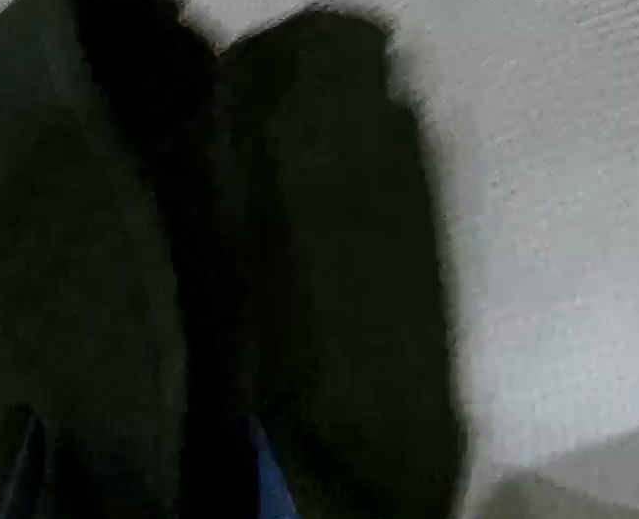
**Question:** Tell me how far it is between the spot at pixel (470, 361) and the spot at pixel (495, 495). In cm, please.
**Answer:** approx. 2.8 cm

**Question:** Tell me how far it is between the spot at pixel (420, 371) and the spot at pixel (632, 439). In cm, please.
**Answer:** approx. 4.7 cm

**Question:** Tell me how far it is between the spot at pixel (582, 213) and the spot at pixel (544, 301). In cm, please.
**Answer:** approx. 2.0 cm

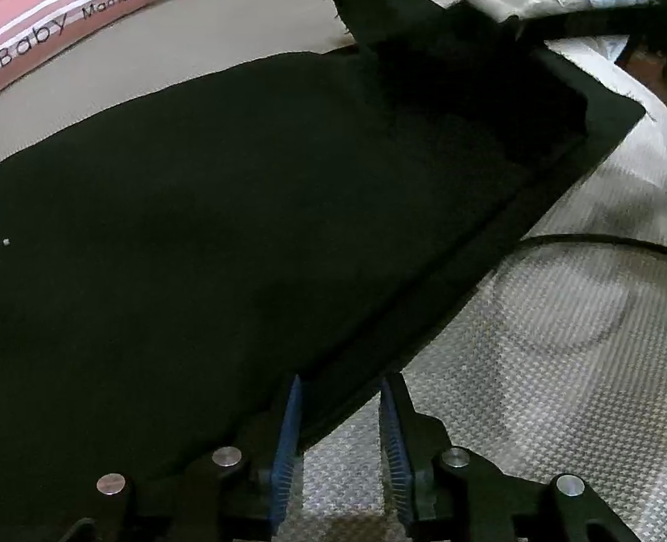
**Question:** Tell me how far it is between the spot at pixel (631, 441) and the spot at pixel (379, 247). In cm, please.
**Answer:** approx. 14.1 cm

**Question:** Tell me how far it is between the spot at pixel (550, 411) and the spot at pixel (340, 404). In cm, please.
**Answer:** approx. 8.3 cm

**Question:** Tell me how far it is between the spot at pixel (259, 148) and the spot at pixel (287, 276). In cm, please.
**Answer:** approx. 7.3 cm

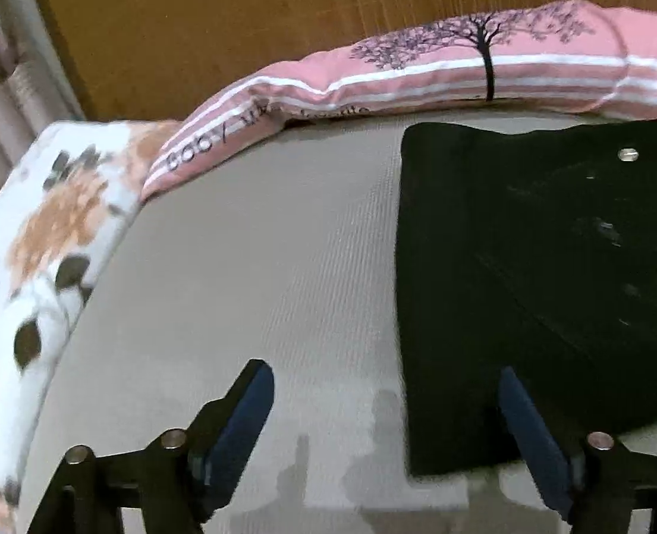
**Question:** Tell me how far it is between the spot at pixel (201, 156) and the spot at pixel (622, 53). In cm, please.
**Answer:** approx. 45.4 cm

**Question:** Tell me how far it is between the spot at pixel (592, 412) and the spot at pixel (493, 28). In cm, please.
**Answer:** approx. 32.9 cm

**Question:** Tell me how far it is between the spot at pixel (82, 250) and the spot at pixel (336, 395). In cm, please.
**Answer:** approx. 34.3 cm

